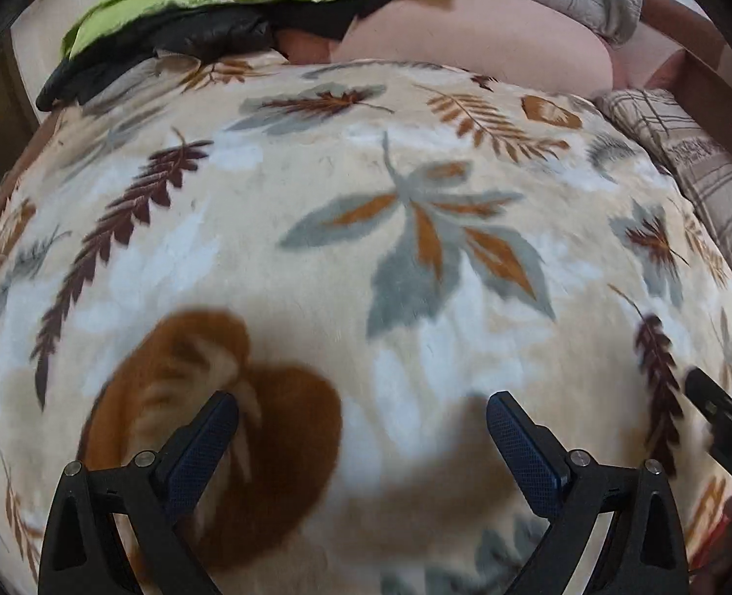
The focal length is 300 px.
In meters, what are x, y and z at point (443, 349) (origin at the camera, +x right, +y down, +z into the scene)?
(0.034, 0.022, 0.127)

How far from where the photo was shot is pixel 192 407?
99 mm

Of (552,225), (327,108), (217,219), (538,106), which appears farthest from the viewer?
(538,106)

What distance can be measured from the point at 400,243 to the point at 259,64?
1.348 ft

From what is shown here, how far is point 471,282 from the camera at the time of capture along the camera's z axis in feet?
0.485

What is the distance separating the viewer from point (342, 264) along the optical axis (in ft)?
0.480

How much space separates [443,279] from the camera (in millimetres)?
147

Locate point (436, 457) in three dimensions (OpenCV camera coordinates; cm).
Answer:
(2.7, 6.1, 10.1)

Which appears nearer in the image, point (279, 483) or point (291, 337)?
point (279, 483)

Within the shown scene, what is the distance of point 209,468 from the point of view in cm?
7.6

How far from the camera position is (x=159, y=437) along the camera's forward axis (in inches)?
3.46

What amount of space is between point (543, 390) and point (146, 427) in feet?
0.572

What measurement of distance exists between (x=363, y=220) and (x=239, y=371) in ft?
0.331

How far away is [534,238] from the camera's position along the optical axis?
17.2 centimetres

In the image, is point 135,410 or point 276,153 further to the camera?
point 276,153

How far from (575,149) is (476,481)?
35.7 cm

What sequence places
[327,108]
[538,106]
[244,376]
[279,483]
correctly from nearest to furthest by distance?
1. [279,483]
2. [244,376]
3. [327,108]
4. [538,106]

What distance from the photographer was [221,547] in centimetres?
7.2

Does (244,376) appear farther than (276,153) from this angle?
No

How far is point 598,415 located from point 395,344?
0.114m

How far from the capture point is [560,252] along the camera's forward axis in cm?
16.9

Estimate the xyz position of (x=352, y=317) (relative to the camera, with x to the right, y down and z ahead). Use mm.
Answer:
(-6, 9, 132)

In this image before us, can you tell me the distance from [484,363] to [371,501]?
76 mm
